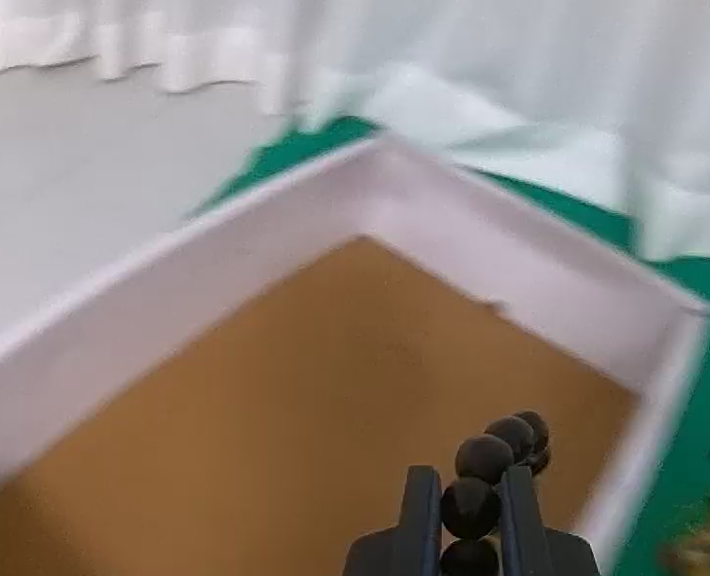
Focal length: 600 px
Q: Okay, the point at <416, 94> versus the point at <487, 305>: which one's closer to the camera?
A: the point at <487, 305>
Q: Tell me how far into the scene the point at <238, 249> sits, measured from the camera. Measure in cm.
A: 42.9 centimetres
Q: Relative to the camera, is the point at <566, 63> nearer than the point at <34, 484>?
A: no
Q: Would you say the point at <674, 349> is behind the point at <196, 307>, depth-wise, from the camera's view?
A: no
Q: Distance between the point at <238, 249> and the point at <487, 305> please
Measure in cm.
A: 21.7 centimetres
